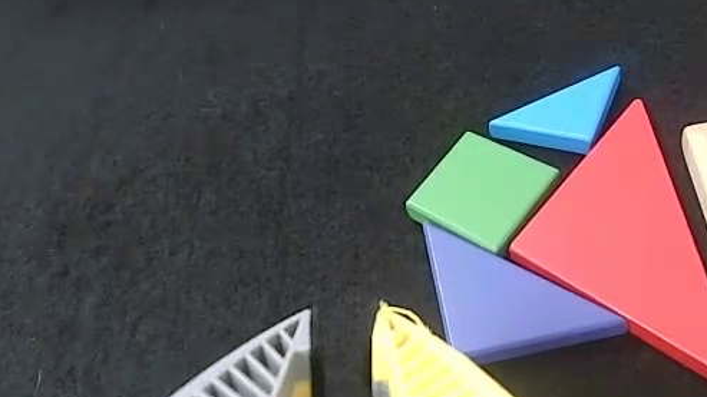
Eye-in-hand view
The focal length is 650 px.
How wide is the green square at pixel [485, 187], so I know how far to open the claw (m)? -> 0.034 metres.
